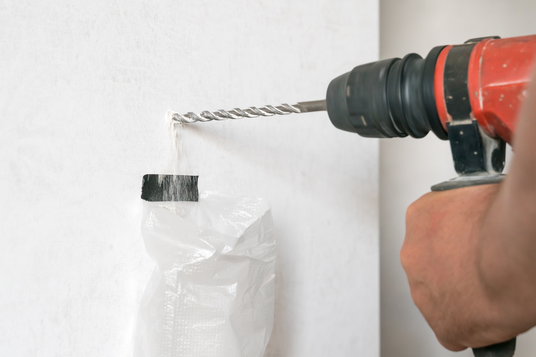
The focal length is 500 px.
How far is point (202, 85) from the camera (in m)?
0.466
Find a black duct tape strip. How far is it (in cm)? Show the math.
Location: (170, 188)
Endpoints: (141, 187), (196, 188)
Apparent size = √((196 - 141)² + (188 - 187)²) = 55 px
True size ≈ 4.8 cm
Depth = focal length × true size / apparent size = 500 × 4.8 / 55 = 43.6 cm
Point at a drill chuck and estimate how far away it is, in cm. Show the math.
Location: (387, 98)
Endpoints: (327, 106), (433, 92)
Apparent size = √((433 - 327)² + (106 - 92)²) = 107 px
True size ≈ 6.7 cm
Depth = focal length × true size / apparent size = 500 × 6.7 / 107 = 31.3 cm
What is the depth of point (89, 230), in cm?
39.6
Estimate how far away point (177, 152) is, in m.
0.444
